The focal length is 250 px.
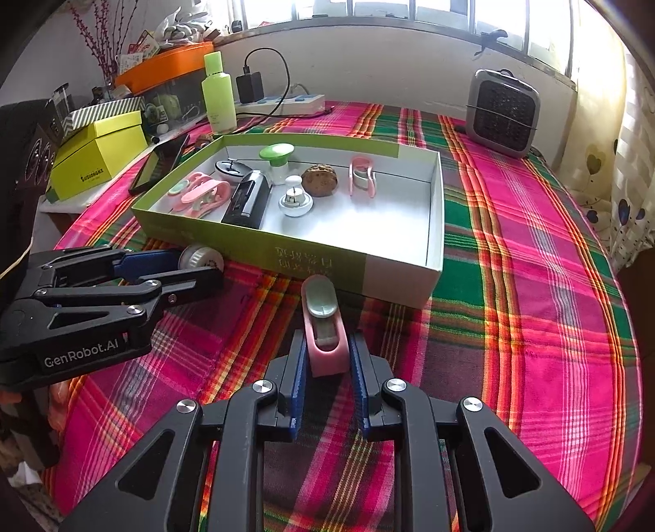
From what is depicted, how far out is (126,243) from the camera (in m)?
0.195

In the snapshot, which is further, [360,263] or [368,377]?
[360,263]

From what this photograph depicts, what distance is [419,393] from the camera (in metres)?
0.073

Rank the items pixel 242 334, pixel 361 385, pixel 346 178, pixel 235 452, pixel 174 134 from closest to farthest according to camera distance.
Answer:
pixel 235 452
pixel 361 385
pixel 242 334
pixel 346 178
pixel 174 134

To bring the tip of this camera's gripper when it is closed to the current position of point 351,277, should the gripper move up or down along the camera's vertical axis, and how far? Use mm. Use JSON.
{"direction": "up", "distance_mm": 35}

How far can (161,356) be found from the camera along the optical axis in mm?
125

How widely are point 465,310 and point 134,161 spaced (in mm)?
583

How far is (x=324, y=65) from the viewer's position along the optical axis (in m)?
0.449

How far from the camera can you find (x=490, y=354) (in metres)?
0.116

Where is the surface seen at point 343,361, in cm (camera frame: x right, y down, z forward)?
(0.8, 3.9, 10.9)

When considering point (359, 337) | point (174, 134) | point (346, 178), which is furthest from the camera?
point (174, 134)

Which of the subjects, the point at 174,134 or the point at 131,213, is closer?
the point at 131,213

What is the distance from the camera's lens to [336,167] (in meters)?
0.238

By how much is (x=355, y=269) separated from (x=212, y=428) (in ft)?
0.320

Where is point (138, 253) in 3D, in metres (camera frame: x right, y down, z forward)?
(-0.122, -0.014, 0.132)

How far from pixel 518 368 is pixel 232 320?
17.3 centimetres

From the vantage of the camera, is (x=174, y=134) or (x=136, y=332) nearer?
(x=136, y=332)

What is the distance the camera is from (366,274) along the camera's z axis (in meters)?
0.129

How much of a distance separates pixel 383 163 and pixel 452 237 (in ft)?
0.326

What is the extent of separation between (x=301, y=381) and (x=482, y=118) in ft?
1.352

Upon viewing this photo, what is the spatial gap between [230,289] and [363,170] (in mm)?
149

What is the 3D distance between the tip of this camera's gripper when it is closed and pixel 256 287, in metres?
0.058

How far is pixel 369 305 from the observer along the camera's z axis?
14.2cm

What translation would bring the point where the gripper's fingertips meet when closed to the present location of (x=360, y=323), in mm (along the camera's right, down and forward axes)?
(18, -10, 6)

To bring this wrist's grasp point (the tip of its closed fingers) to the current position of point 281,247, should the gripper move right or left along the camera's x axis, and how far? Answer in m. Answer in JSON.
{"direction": "left", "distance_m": 0.025}

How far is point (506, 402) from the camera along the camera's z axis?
97mm

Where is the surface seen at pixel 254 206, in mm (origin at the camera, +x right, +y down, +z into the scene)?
(-52, -51, 176)
